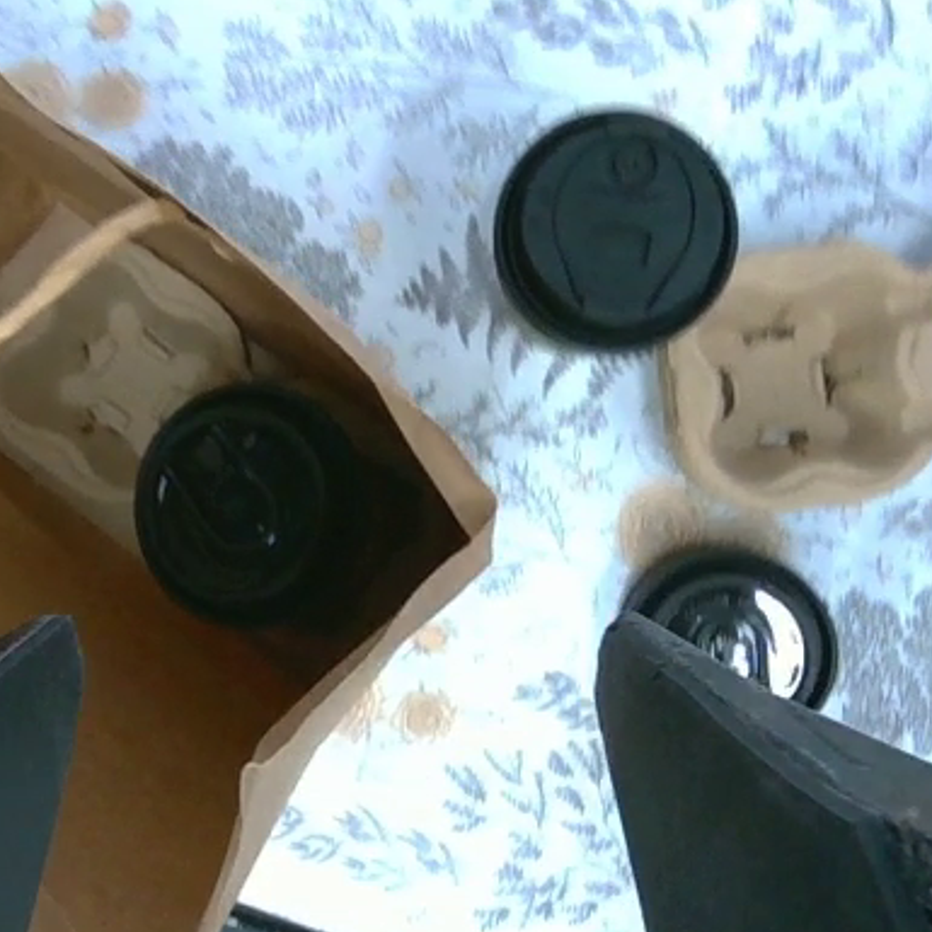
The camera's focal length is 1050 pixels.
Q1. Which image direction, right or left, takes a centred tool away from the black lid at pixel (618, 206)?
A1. left

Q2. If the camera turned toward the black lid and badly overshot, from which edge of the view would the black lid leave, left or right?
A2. left

